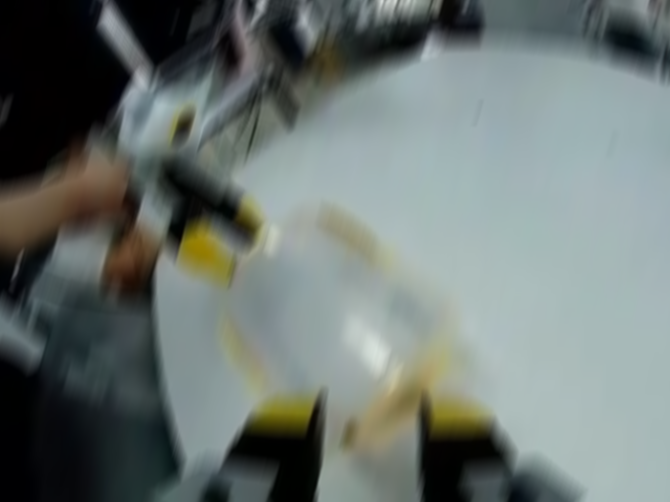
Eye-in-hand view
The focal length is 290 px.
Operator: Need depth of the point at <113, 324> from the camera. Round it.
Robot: Approx. 0.36 m
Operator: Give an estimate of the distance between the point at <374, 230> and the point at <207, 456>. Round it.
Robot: Approx. 0.28 m
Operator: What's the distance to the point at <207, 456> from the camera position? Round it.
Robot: Approx. 0.21 m
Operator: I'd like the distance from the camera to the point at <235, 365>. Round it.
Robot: Approx. 0.26 m
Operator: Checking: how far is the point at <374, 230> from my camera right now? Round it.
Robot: Approx. 0.30 m
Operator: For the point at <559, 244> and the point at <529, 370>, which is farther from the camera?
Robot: The point at <559, 244>
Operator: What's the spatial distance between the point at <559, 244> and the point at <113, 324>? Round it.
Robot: Approx. 0.58 m
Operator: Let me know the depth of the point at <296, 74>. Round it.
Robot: Approx. 4.70 m
